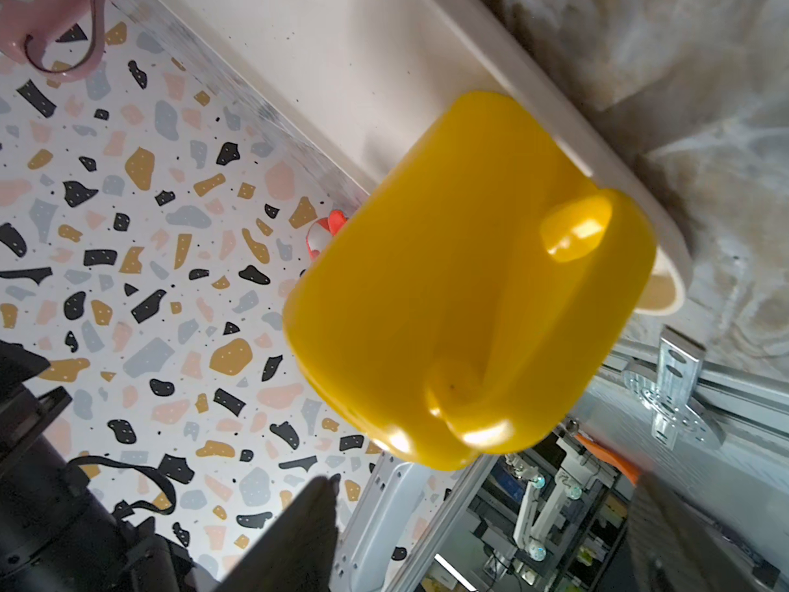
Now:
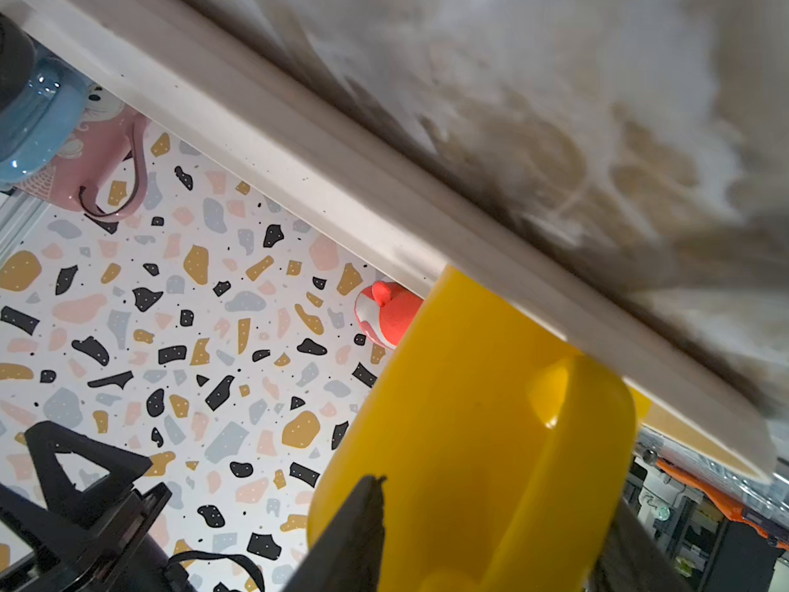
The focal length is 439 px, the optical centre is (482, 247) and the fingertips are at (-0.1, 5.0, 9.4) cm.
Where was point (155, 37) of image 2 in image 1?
out of view
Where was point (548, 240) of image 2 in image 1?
[533, 32]
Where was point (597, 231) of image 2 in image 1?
out of view
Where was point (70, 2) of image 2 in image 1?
out of view
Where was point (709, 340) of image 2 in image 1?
[653, 142]
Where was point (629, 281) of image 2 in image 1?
[597, 71]
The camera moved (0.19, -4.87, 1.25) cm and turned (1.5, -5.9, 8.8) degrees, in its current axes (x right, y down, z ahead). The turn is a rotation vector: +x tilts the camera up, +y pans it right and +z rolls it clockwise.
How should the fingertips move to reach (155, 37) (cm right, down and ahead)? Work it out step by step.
Same point in image 1: out of view, so can't triangulate
Depth by eye ≈ 8.4 cm
Right of the camera ≈ -6.2 cm
Down from the camera ≈ -3.8 cm
Offset = (right, down, depth) − fingertips = (-6.2, -3.8, 8.4) − (-0.1, 5.0, 9.4) = (-6.1, -8.8, -1.0) cm
Between the fingers? no
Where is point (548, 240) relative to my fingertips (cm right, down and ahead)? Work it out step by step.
Same point in image 1: (533, 32)
Lens distortion: small
Corrected for the turn = (533, 32) rotated by (-1.5, 5.9, -8.8) degrees = (545, 35)
Parallax in y = 35 − 240 = -205 px
Pixels from centre = 35 − 247 = -212 px
Depth = (focal length × move down − pixels from centre × move ahead) / parallax = (439 × (-4.87) − (-212) × 1.25) / (-205) = (-2137.93 − (-265)) / (-205) = -1872.93 / (-205) = 9.1 cm
Right of the camera = (x − centre x) × depth / focal length = (548 − 482) × 9.1 / 439 = 1.4 cm
Down from the camera = (y − centre y) × depth / focal length = (240 − 247) × 9.1 / 439 = -0.1 cm
Offset = (right, down, depth) − fingertips = (1.4, -0.1, 9.1) − (-0.1, 5.0, 9.4) = (1.5, -5.1, -0.3) cm
Between the fingers? no
